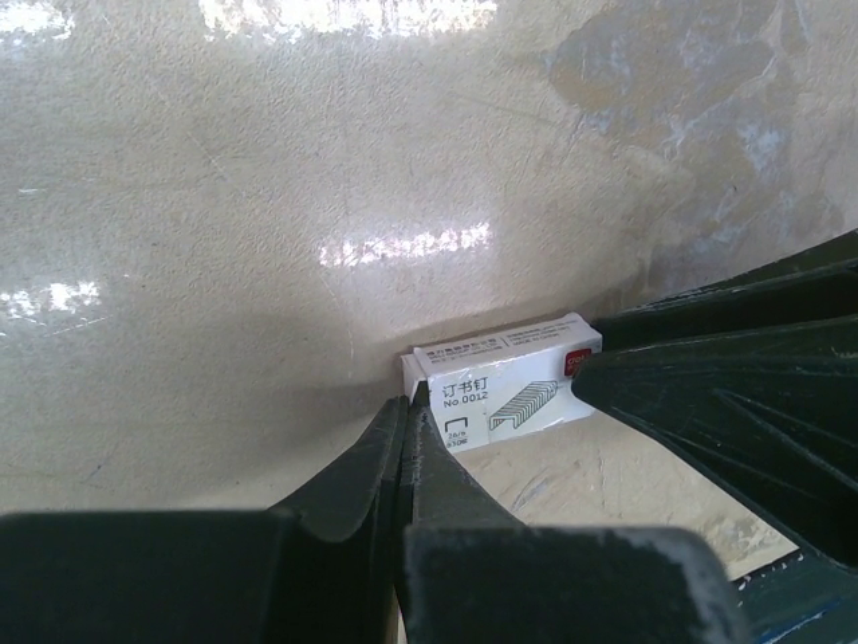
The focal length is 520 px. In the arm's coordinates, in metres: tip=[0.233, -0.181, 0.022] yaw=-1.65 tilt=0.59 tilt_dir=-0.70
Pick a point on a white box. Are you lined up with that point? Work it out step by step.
White box: pixel (499, 385)
Where the gripper would land: (395, 393)
Gap right in the image ≈ 0.026 m
Gap up in the image ≈ 0.007 m
Image right, in the arm's axes = (cos(yaw), sin(yaw)) = (cos(-1.65), sin(-1.65)) = (-0.079, -0.997)
Image up, in the arm's axes = (-sin(yaw), cos(yaw)) = (0.997, -0.079)
Move = gap right · image right + gap up · image up = 0.026 · (-0.079, -0.997) + 0.007 · (0.997, -0.079) = (0.005, -0.026) m
Goal = tip + move = (0.233, -0.181) + (0.005, -0.026) = (0.238, -0.207) m
Distance to move = √(0.005² + (-0.026)²) = 0.026 m
Lined up (within 0.02 m)? 0.026 ≥ 0.02, so no
